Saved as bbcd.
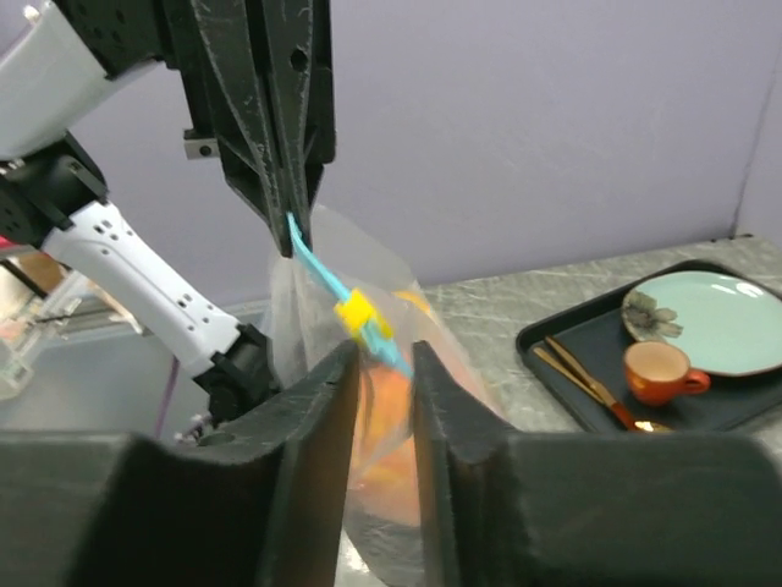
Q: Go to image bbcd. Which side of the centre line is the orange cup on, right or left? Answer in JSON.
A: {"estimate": "right"}
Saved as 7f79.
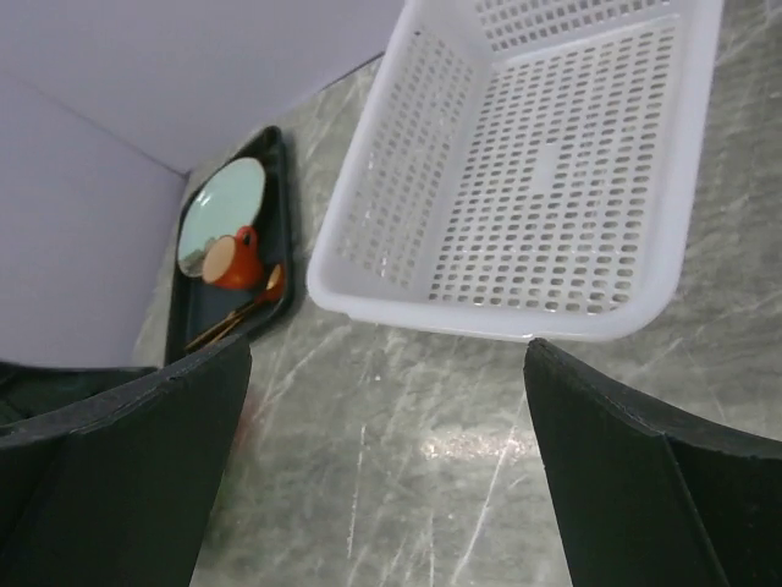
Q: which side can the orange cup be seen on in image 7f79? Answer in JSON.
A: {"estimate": "left"}
